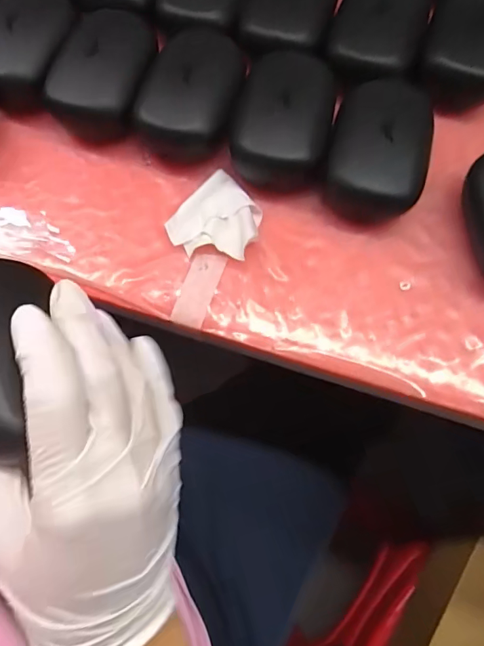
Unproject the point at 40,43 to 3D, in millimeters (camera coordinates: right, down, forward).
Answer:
(-129, -179, 281)

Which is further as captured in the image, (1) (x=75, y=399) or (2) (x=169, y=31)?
(2) (x=169, y=31)

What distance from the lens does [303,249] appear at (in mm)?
265

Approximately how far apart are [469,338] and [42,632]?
0.244 m

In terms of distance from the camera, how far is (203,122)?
0.868ft

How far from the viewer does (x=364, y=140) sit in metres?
0.249

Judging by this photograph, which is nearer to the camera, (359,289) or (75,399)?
(75,399)

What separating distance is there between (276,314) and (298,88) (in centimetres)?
13.6

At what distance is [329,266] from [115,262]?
0.130 meters

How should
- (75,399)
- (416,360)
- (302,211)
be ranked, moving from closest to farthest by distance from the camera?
(75,399), (416,360), (302,211)

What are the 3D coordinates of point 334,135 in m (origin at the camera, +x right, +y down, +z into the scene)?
(0.055, -0.110, 0.258)

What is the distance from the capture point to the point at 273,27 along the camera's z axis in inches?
10.99

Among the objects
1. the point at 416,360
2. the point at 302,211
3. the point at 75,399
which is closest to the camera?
the point at 75,399

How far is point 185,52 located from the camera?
0.891 ft

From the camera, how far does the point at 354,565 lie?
76.8 cm

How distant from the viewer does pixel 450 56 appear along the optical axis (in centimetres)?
27.1

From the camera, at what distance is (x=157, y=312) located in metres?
0.260

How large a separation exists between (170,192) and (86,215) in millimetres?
55

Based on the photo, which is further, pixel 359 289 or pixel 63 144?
pixel 63 144

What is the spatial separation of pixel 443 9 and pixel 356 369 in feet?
0.796

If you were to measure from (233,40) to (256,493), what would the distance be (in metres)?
0.330

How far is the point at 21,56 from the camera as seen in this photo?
27.9 centimetres

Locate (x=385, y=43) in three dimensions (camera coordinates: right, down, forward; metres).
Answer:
(0.090, -0.174, 0.272)
